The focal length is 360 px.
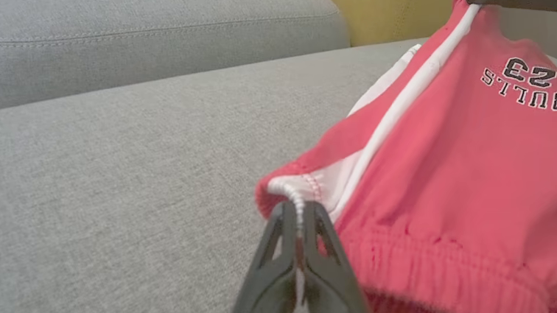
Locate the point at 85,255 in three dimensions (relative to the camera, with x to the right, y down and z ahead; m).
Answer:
(-0.073, 0.038, 0.136)

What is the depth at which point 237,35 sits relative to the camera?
1.655 feet

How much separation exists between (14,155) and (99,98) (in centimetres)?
6.9

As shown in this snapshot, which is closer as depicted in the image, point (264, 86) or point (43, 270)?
point (43, 270)

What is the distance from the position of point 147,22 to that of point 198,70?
0.261 feet

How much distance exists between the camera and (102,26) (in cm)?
41.7

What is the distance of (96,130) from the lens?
20.4cm

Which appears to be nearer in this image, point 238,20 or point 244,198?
point 244,198

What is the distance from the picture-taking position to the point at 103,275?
0.428 ft

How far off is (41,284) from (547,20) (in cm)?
89.5

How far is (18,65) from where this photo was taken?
1.232 feet

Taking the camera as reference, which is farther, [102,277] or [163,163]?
[163,163]

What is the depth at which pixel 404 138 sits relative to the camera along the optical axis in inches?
5.95

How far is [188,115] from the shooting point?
227 mm

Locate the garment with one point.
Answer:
[489,180]

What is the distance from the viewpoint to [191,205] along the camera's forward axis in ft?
0.531

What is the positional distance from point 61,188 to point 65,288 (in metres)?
0.055

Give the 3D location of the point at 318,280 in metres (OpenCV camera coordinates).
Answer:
(0.009, 0.027, 0.075)
